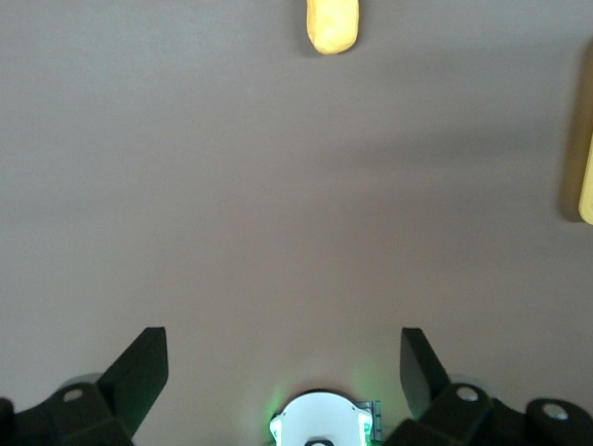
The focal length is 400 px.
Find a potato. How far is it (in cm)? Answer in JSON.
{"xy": [332, 1], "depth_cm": 42.5}
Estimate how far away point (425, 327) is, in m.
0.629
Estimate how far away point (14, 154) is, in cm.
54.1
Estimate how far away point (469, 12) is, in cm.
46.7
